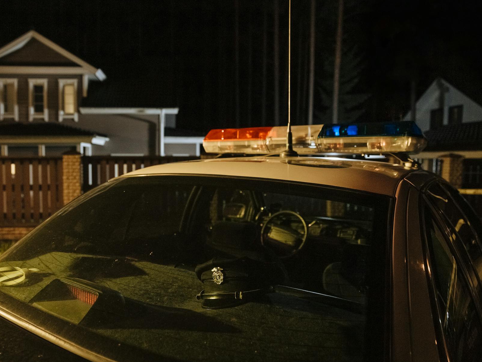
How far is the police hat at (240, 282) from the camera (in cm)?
185.1
